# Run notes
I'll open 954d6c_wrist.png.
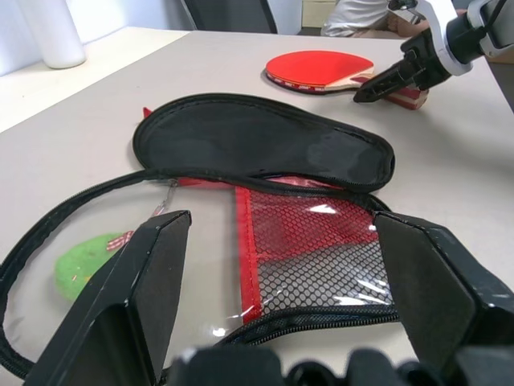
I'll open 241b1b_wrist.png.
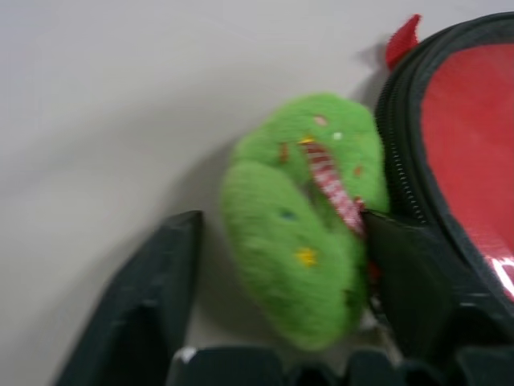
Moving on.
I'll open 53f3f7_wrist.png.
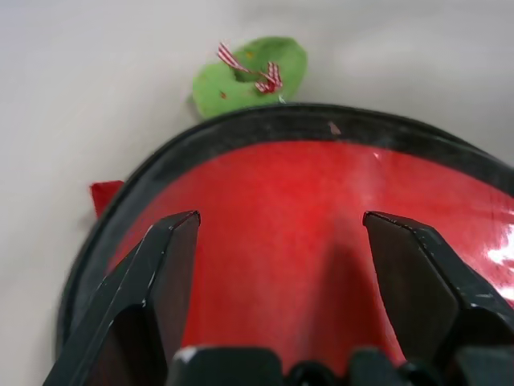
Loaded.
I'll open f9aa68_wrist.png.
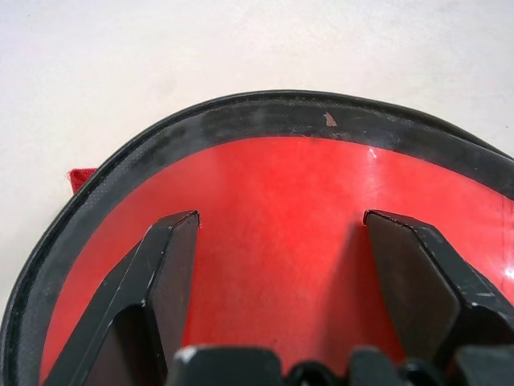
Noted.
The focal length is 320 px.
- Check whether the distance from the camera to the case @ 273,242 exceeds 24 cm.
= No
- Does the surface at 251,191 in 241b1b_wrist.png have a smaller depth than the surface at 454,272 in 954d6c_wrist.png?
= No
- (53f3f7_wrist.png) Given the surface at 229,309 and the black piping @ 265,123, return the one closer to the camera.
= surface at 229,309
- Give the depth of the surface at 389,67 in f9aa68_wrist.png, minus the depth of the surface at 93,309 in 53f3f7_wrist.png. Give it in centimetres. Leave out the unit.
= 11.9
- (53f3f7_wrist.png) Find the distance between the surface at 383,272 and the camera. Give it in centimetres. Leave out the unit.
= 9.5
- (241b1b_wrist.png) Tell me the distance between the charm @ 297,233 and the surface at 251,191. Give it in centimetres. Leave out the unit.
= 1.7
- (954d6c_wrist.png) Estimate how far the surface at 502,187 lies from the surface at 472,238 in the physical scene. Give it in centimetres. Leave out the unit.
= 7.5
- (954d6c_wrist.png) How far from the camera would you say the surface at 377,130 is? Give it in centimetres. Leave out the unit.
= 35.1
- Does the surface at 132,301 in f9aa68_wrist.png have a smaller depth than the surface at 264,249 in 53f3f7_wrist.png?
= Yes
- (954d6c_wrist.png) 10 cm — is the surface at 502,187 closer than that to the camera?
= No
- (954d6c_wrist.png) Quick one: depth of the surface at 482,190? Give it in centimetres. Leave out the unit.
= 26.7
